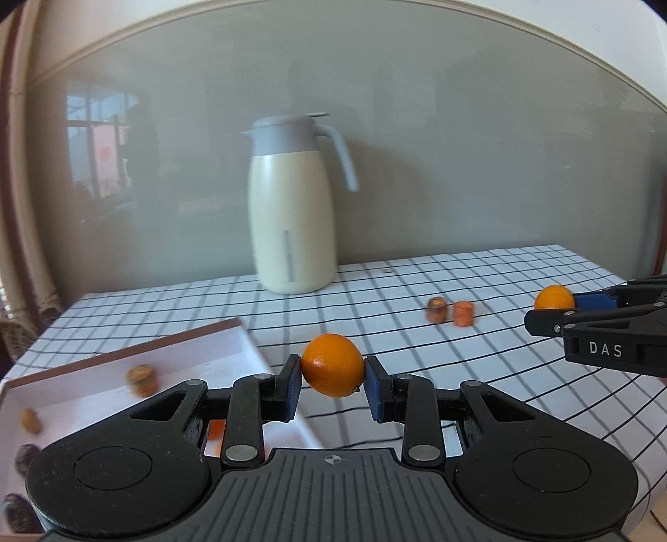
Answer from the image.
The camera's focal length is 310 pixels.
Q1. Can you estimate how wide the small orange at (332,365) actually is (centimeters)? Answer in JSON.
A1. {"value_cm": 3.2}

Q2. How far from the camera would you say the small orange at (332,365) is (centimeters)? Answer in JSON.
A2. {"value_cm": 13.9}

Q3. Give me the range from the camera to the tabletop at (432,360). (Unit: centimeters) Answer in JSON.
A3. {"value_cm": 32.6}

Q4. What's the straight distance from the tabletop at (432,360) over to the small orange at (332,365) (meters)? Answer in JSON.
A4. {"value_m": 0.220}

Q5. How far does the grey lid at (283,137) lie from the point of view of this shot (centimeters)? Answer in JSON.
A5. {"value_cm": 40.6}

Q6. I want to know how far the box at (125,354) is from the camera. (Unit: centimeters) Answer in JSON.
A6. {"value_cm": 28.3}

